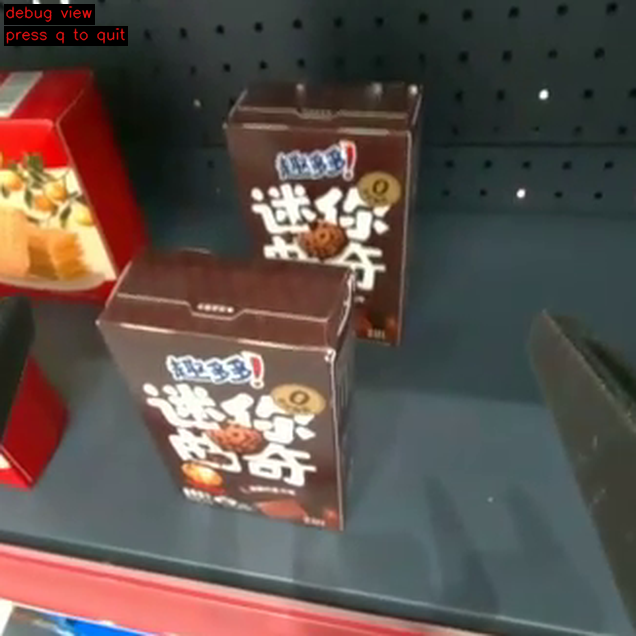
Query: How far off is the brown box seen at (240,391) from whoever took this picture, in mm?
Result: About 245 mm from the camera.
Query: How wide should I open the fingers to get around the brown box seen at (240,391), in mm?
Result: About 87 mm across.
